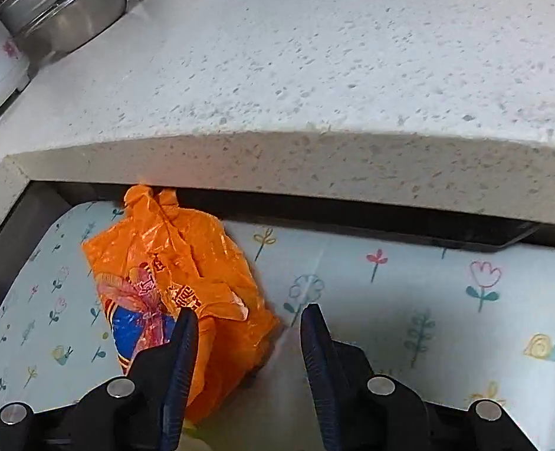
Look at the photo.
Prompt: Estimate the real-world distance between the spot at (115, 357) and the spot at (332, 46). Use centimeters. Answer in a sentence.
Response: Going straight from the spot at (115, 357) to the spot at (332, 46) covers 20.3 centimeters.

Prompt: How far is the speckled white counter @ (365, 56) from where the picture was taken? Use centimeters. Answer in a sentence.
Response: The distance from the camera to the speckled white counter @ (365, 56) is 14.7 centimeters.

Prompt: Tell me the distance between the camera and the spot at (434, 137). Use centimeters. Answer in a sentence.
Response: The distance between the lens and the spot at (434, 137) is 10.9 centimeters.

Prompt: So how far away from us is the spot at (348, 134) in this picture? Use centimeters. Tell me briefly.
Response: The spot at (348, 134) sits 12.3 centimeters from the camera.

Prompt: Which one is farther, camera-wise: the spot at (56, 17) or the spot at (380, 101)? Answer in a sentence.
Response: In this photo, of the spot at (56, 17) and the spot at (380, 101), the more distant one is the spot at (56, 17).

